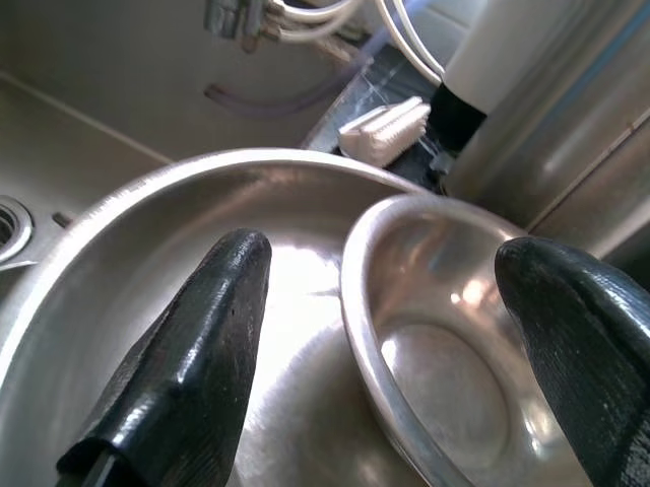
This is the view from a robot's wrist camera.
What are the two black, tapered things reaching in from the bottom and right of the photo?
They are the fingers of the gripper.
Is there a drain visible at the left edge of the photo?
Yes, there is.
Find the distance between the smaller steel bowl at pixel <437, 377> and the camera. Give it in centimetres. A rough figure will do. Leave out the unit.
15
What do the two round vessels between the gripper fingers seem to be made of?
Shiny metal, likely stainless steel.
